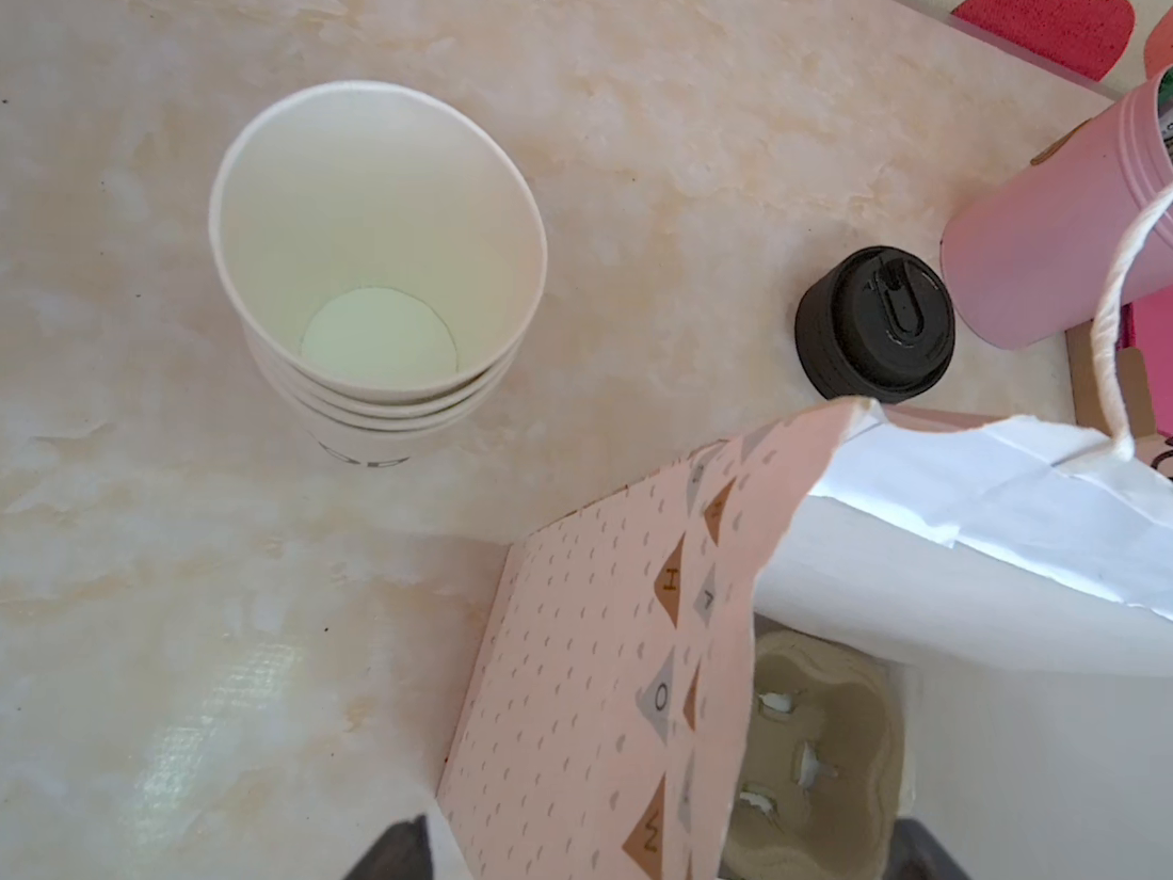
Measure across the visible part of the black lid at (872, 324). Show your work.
Physical size ≈ 9.0 cm
Opposite edges: (796, 324), (953, 324)
Size in the image = 953 - 796 = 157 px
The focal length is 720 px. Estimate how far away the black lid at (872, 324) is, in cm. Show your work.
Depth = focal length * physical size / size in the image = 720 * 9.0 / 157 = 41.3 cm
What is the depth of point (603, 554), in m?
0.207
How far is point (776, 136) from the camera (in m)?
0.480
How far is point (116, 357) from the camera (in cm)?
30.4
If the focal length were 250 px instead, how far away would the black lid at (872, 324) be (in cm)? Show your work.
Depth = focal length * physical size / size in the image = 250 * 9.0 / 157 = 14.3 cm
